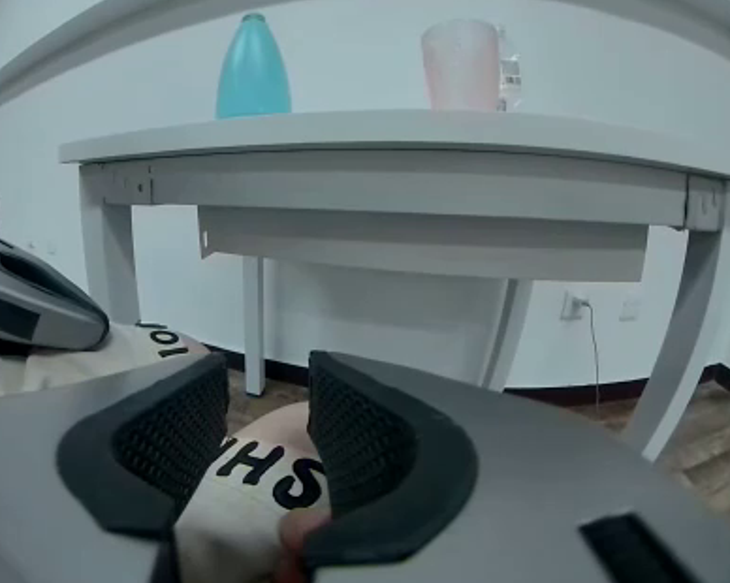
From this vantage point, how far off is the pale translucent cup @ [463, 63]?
roughly 20.8 centimetres
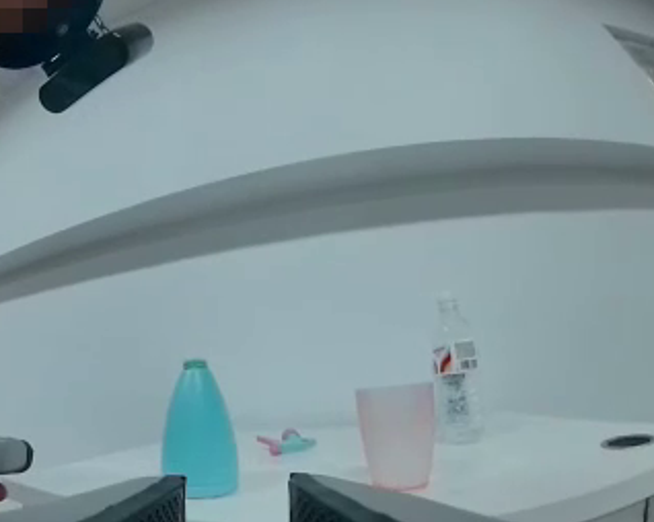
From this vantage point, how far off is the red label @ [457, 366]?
roughly 45.3 centimetres
